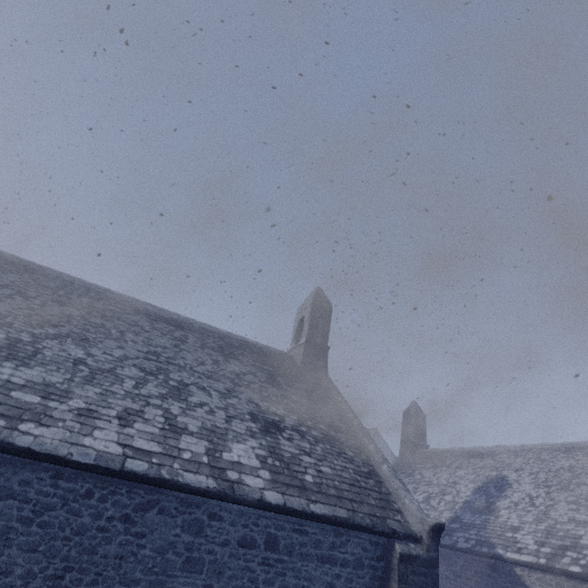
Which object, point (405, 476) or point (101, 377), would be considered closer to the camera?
point (101, 377)

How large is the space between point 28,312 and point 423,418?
30268 millimetres

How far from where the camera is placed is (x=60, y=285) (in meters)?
13.0

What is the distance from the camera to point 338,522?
8.33 metres

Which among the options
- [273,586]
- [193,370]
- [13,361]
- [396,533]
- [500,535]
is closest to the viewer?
[273,586]

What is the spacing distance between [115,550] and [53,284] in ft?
32.4

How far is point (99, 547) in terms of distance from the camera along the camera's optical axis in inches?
247

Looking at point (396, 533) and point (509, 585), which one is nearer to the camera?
point (396, 533)

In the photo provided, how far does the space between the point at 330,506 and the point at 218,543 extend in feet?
9.18

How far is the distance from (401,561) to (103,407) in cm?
776

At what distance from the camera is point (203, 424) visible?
9199mm

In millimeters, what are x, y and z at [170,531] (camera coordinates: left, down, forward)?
(2433, 4663, 6872)

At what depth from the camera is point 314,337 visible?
60.9 ft

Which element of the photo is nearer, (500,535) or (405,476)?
(500,535)

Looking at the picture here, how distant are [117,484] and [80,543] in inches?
41.5

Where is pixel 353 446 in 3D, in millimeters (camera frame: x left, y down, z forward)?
(-1881, 4968, 11794)

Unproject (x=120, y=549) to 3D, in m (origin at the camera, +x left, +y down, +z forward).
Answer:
(3.19, 4.72, 6.40)

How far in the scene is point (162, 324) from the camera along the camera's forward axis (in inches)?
541

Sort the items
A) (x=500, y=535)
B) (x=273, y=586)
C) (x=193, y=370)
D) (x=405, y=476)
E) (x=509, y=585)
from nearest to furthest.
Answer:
(x=273, y=586) < (x=193, y=370) < (x=509, y=585) < (x=500, y=535) < (x=405, y=476)

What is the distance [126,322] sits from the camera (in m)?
12.5

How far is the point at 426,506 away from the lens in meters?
21.8

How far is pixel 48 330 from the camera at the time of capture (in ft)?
32.1

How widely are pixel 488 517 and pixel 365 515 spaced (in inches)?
528
